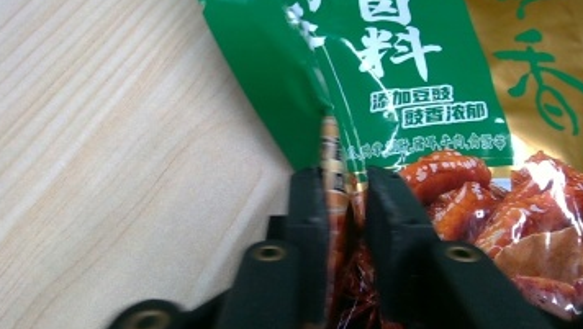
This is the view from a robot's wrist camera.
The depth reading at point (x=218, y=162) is 122 mm.
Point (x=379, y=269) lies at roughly 77 mm from the camera.
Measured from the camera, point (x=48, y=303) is 107 mm away.
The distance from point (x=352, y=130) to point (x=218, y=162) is 48 mm.
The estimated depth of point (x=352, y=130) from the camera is 99 mm.
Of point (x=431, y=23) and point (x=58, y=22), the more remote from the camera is point (x=58, y=22).
